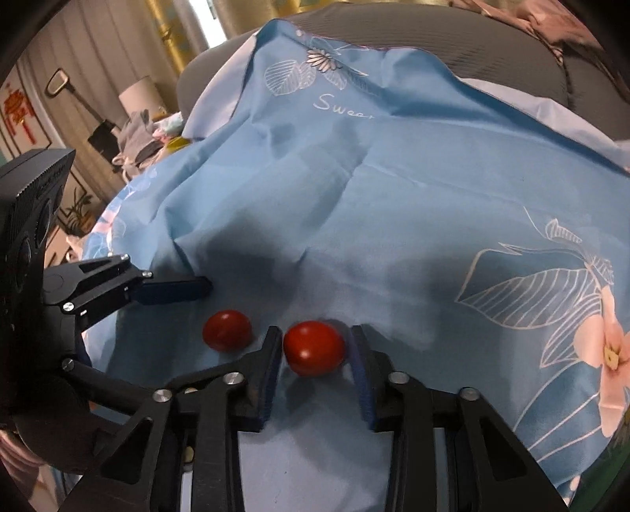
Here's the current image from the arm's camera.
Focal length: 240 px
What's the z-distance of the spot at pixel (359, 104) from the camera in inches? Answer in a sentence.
It's roughly 11.4 inches from the lens.
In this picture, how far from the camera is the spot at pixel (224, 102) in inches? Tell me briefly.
Estimated at 13.6 inches.
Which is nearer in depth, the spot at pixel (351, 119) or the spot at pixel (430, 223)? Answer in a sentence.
The spot at pixel (430, 223) sits closer.
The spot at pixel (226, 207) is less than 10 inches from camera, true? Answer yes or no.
Yes.
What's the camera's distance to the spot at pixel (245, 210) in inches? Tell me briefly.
Estimated at 6.3 inches.
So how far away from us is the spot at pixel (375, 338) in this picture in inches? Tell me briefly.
Looks like 4.6 inches.
